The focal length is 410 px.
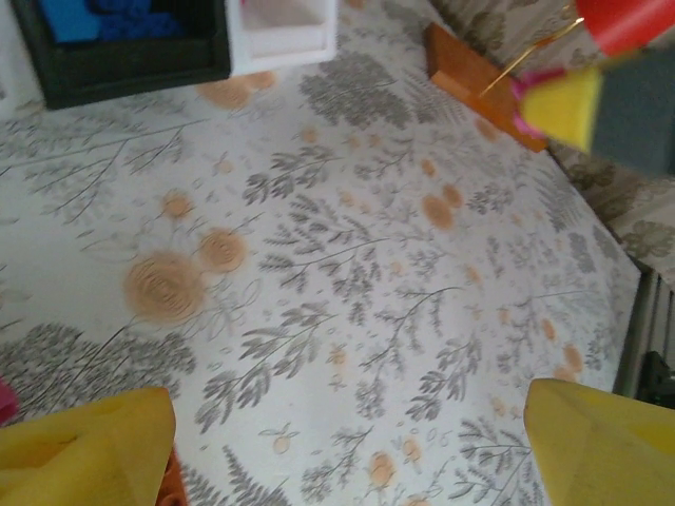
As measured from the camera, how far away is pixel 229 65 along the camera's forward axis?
27.7cm

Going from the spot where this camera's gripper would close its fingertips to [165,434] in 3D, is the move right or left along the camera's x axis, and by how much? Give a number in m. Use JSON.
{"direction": "left", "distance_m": 0.041}

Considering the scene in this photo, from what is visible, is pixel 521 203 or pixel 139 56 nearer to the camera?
pixel 139 56

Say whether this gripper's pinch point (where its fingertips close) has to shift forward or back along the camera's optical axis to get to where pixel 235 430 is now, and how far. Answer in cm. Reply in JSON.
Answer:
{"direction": "forward", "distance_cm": 11.4}

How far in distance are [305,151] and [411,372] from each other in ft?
0.619

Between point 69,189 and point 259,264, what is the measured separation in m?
0.111

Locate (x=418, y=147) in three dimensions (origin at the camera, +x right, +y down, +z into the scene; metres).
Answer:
(0.080, -0.111, 0.429)

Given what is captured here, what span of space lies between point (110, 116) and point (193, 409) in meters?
0.181

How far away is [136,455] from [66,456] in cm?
1.8

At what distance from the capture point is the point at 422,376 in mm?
291

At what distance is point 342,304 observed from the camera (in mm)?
282

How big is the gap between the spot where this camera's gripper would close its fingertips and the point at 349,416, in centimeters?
16.5

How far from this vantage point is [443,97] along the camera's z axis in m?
0.517

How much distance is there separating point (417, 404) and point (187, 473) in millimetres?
152

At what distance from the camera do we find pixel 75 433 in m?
0.071

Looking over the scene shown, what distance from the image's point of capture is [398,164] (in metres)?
0.395

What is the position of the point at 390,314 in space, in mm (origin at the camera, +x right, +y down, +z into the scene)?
(36, 45, 302)

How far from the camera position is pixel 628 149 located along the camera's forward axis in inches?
7.22

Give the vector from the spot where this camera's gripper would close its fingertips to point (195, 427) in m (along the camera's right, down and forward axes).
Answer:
(-0.073, 0.050, 0.105)

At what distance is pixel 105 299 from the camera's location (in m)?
0.203

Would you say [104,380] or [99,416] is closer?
[99,416]

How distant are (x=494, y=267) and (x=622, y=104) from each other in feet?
0.790

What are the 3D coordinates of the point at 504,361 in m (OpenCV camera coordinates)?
(0.139, 0.091, 0.348)

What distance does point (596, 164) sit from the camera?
2.099 ft

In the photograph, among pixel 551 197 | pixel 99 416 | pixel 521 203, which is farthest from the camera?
pixel 551 197

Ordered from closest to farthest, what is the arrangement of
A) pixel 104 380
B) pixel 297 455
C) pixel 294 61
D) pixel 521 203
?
pixel 104 380 < pixel 297 455 < pixel 294 61 < pixel 521 203
